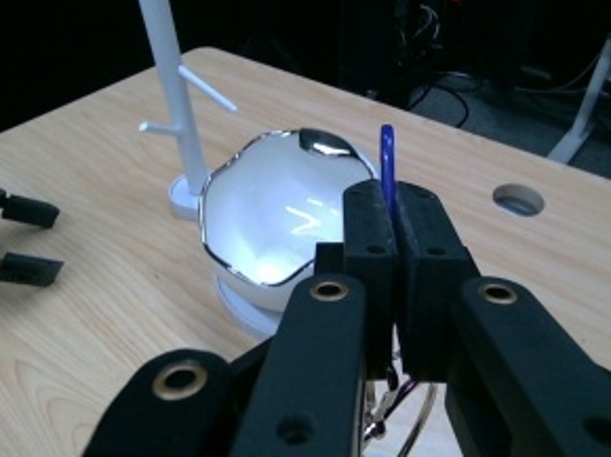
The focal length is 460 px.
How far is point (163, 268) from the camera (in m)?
0.383
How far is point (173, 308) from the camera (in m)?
0.353
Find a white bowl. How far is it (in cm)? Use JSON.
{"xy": [245, 245], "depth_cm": 29.9}
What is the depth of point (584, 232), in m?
0.413
